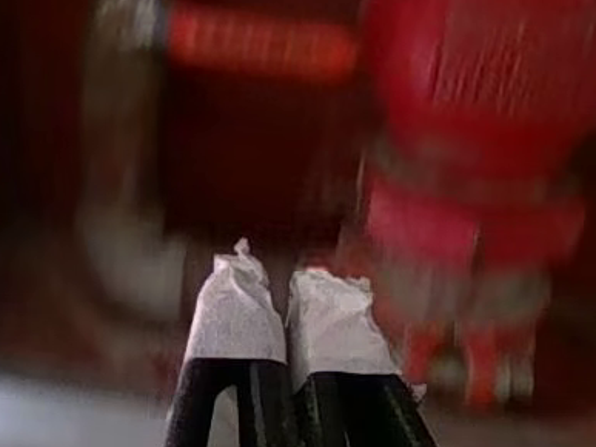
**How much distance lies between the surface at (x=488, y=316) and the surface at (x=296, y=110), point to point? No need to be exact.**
0.15 metres.

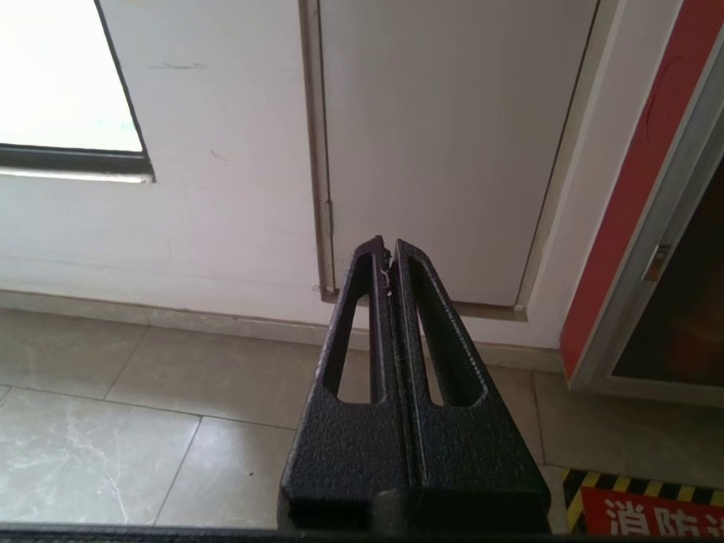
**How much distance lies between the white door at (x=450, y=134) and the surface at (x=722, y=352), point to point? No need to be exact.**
0.74 metres.

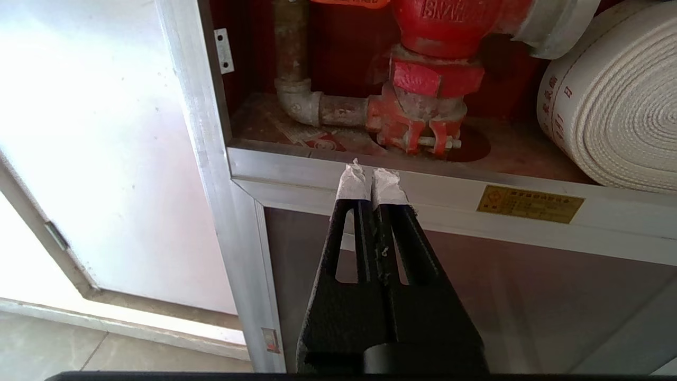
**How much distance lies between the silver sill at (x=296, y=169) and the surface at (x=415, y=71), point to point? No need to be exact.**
0.15 metres.

